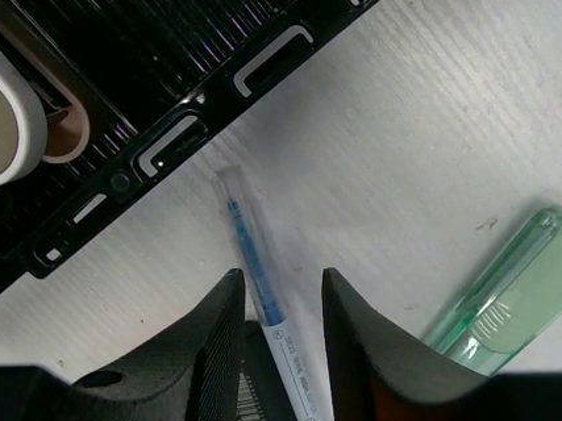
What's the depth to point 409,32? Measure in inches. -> Roughly 5.6 in.
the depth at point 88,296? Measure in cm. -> Roughly 18.3 cm.
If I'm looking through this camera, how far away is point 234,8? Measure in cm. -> Roughly 13.5 cm.
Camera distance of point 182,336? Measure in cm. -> Roughly 9.5 cm.
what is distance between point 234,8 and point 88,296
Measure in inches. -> Roughly 4.4 in.
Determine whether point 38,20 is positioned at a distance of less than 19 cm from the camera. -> Yes.
